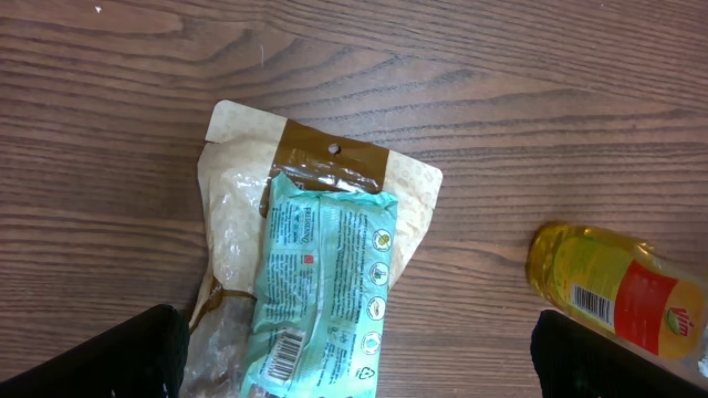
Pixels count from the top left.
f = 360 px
Reading the image from left to right, which do you come to first, the teal pouch or the bottle seen at (631, 293)?

the teal pouch

Suppose the bottle seen at (631, 293) is dragged straight away from the teal pouch. Which way does it move in the camera's view, right or left?

right

